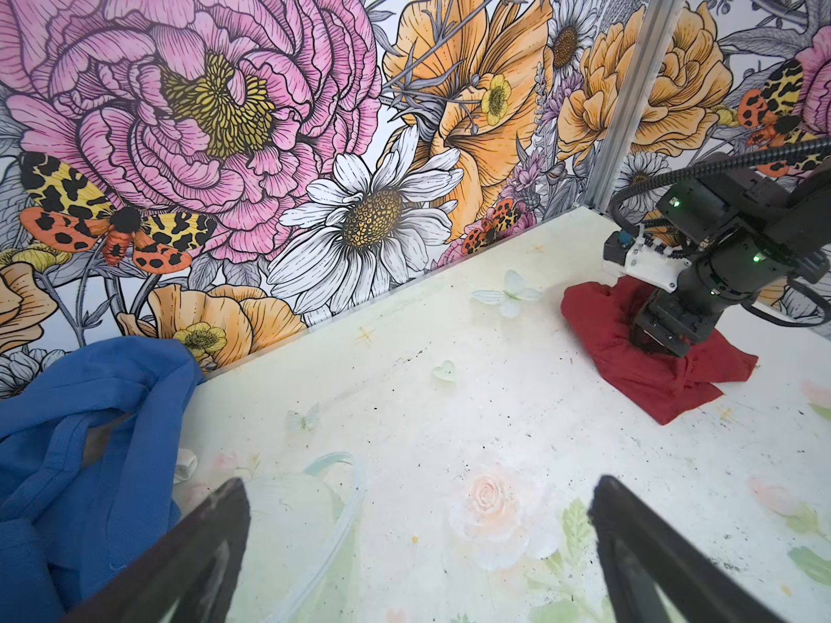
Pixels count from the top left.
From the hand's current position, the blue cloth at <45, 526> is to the left.
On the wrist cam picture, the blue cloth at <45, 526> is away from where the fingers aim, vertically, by 21 centimeters down.
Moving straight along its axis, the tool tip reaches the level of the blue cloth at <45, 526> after 13 centimeters.
